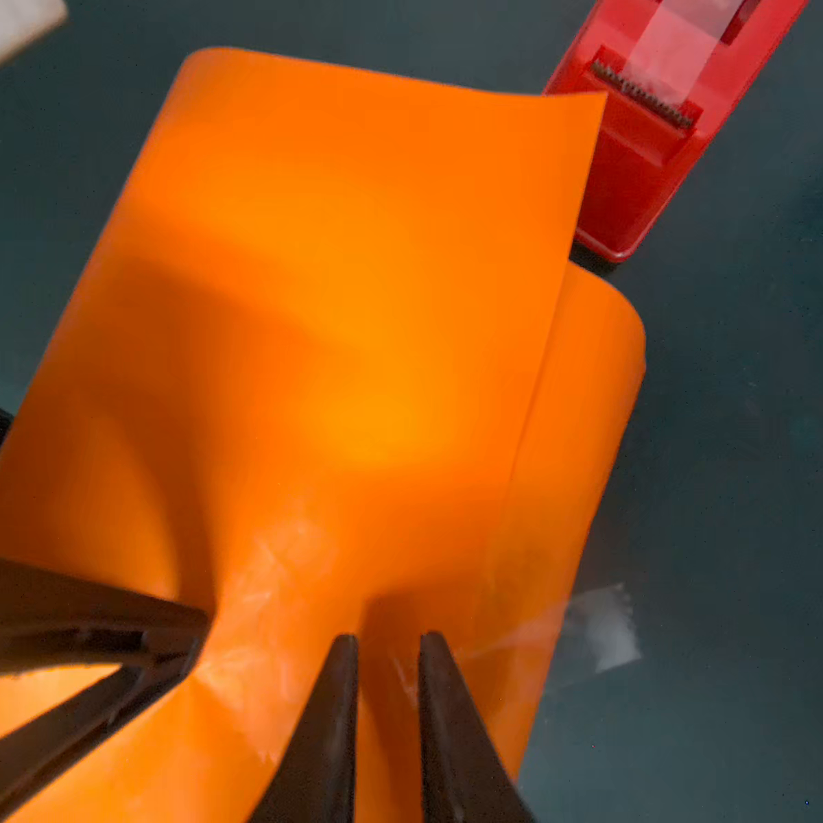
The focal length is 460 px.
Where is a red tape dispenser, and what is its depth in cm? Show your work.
Pixel: (647, 142)
Edge pixels: (574, 39), (714, 136)
Size in the image = sqrt((714 - 574)^2 + (136 - 39)^2) = 170 px
True size ≈ 4.5 cm
Distance from the camera = focal length * true size / size in the image = 460 * 4.5 / 170 = 12.2 cm
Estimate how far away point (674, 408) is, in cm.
18.1
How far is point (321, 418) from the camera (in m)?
0.100
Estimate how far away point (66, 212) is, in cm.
19.4
